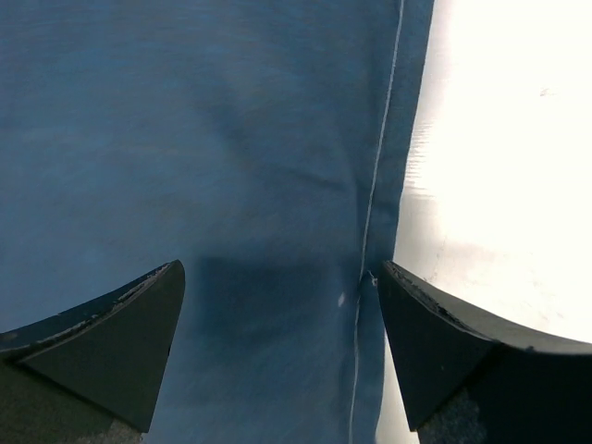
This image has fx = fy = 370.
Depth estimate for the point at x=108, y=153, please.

21.0 cm

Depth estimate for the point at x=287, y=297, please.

23.0 cm

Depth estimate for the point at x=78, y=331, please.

8.0 cm

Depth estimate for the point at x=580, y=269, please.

26.7 cm

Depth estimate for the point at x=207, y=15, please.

21.9 cm

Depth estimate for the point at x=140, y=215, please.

21.2 cm

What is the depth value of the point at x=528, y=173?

27.3 cm

